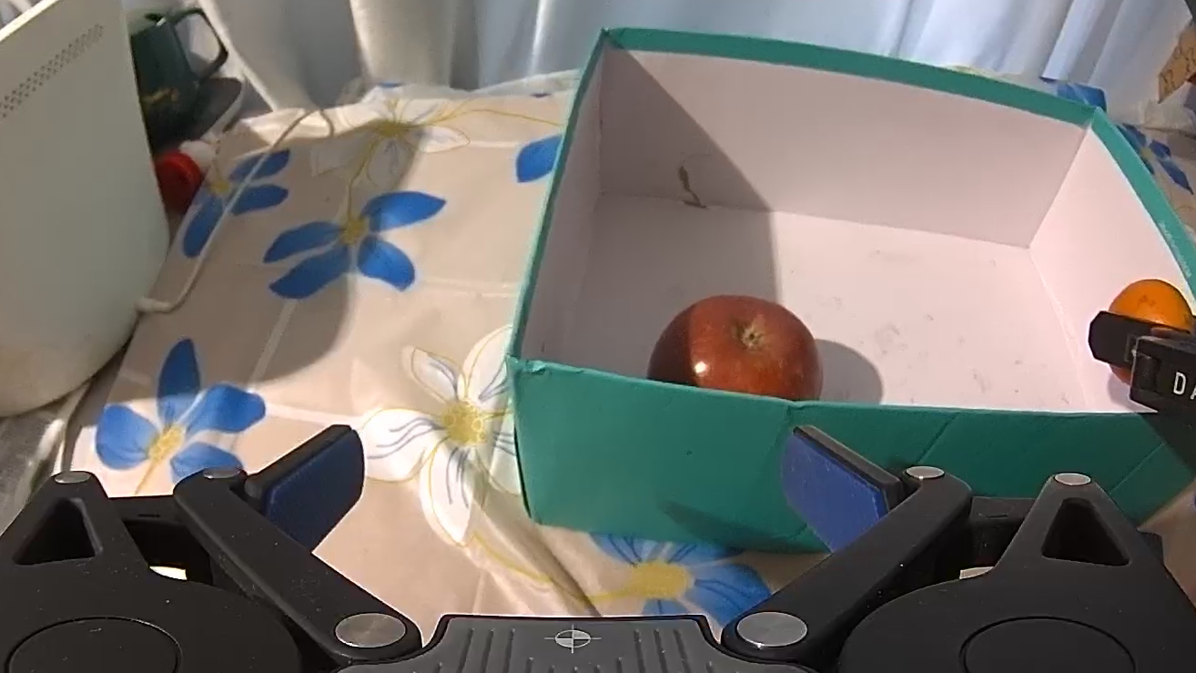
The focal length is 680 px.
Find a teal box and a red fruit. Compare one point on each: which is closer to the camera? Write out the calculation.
Teal box: pixel (949, 223), depth ≈ 36.4 cm
Red fruit: pixel (727, 342), depth ≈ 24.9 cm
Comparison: 24.9 < 36.4
Closer to the camera: red fruit
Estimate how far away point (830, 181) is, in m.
0.36
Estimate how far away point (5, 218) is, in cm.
23.8
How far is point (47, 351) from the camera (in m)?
0.28
